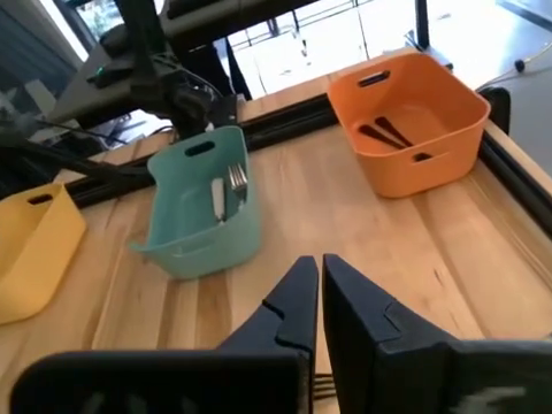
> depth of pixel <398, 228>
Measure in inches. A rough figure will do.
16 inches or so.
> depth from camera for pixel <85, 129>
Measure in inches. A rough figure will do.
Looks like 35 inches.
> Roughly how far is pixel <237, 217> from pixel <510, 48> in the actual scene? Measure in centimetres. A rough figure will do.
Looks like 240 centimetres.
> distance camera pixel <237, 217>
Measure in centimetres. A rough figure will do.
It's roughly 40 centimetres from the lens.
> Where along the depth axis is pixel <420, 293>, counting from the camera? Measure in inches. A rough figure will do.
I'd say 14 inches.
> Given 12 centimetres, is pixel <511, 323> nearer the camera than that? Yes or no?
no
